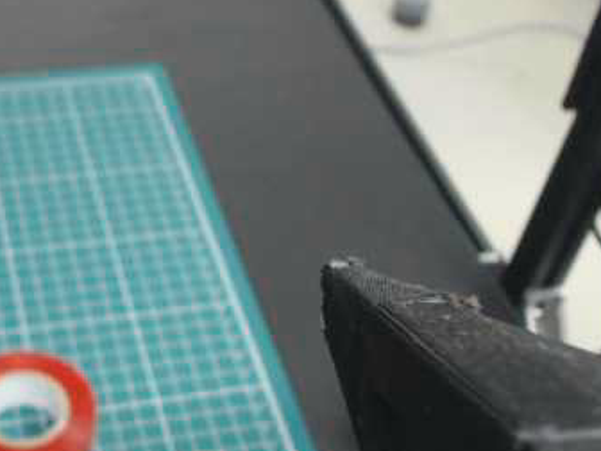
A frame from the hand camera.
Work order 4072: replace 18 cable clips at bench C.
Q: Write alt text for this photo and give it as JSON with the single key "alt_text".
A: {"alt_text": "Close view of a dark tabletop with a gridded cutting mat, a round roll at the lower left and a black gripper part at the lower right."}
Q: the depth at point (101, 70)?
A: 65.6 cm
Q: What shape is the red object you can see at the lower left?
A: It is ring-shaped, with a round hole in the middle.
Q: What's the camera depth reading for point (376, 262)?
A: 57.8 cm
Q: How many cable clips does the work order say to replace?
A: The work order says to replace 18 cable clips.
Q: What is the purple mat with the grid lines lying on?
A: The mat is teal green, not purple; it's on a dark tabletop.
